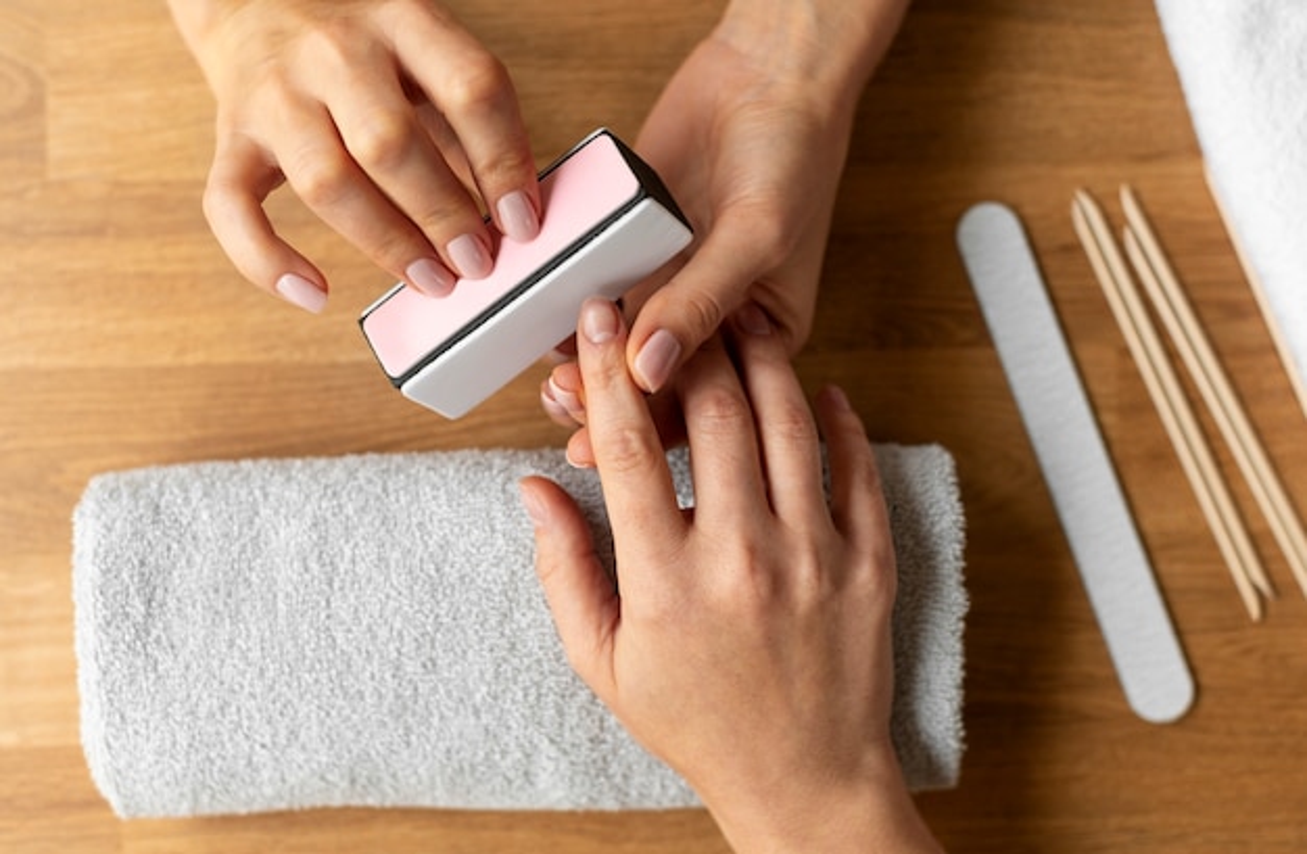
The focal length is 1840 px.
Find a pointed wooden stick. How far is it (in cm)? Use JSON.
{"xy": [1168, 399], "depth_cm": 61.6}
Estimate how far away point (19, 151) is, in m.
0.611
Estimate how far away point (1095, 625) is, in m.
0.607
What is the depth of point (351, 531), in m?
0.559
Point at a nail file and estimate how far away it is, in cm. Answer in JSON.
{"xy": [1076, 462], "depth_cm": 61.0}
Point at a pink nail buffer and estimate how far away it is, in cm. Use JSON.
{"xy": [531, 280], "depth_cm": 50.0}
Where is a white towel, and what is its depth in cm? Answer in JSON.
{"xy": [406, 635], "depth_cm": 55.4}
